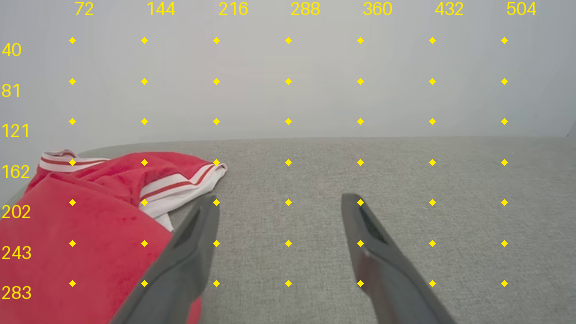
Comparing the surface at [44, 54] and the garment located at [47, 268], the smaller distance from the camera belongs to the garment located at [47, 268].
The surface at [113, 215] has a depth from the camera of 0.22 metres.
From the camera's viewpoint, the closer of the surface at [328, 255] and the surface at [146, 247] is the surface at [146, 247].
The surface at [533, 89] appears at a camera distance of 0.63 metres.
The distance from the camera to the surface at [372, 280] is 0.08 metres.
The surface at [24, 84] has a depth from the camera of 0.55 metres.
